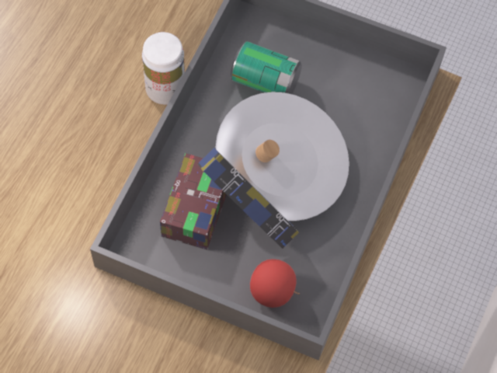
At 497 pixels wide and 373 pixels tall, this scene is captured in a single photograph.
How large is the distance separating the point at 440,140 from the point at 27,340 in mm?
1448

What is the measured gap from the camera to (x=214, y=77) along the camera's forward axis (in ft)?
6.599

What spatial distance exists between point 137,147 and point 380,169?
0.426 meters

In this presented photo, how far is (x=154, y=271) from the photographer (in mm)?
1764

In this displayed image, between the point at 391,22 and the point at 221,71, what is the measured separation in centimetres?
115.6

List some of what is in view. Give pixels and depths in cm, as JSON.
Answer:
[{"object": "box", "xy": [192, 206], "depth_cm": 182.8}, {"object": "cylinder", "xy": [267, 151], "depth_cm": 186.4}]

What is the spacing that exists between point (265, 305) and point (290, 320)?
0.180 ft

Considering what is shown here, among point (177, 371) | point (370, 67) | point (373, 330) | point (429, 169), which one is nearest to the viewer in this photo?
point (177, 371)

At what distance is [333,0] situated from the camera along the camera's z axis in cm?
308.4

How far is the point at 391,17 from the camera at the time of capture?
306.4cm

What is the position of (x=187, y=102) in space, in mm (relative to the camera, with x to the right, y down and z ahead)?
(-109, -149, 1986)

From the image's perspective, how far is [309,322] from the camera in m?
1.809

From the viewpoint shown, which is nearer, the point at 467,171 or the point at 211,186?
the point at 211,186

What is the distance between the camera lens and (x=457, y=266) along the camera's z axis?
2740 millimetres

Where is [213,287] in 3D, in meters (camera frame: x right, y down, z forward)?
(-0.057, 0.165, 1.832)

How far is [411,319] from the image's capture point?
105.29 inches

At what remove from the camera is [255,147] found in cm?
189.6

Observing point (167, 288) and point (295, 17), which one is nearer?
point (167, 288)
